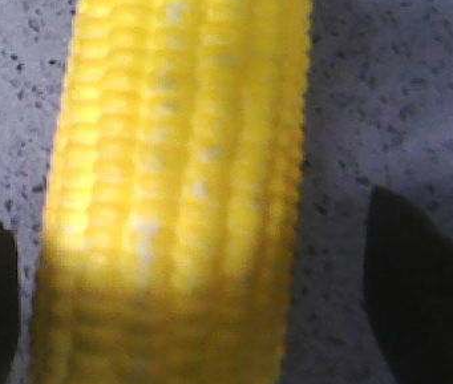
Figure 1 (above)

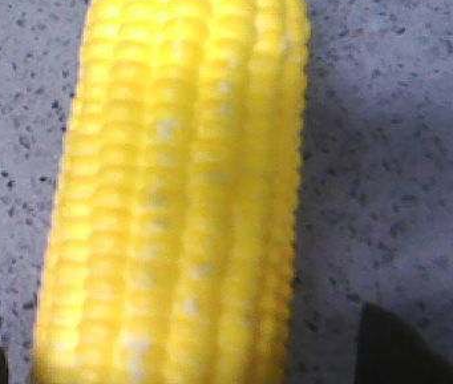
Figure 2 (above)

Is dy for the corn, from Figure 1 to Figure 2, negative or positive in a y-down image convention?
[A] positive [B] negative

[A] positive

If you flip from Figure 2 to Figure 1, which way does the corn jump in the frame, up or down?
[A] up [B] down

[A] up

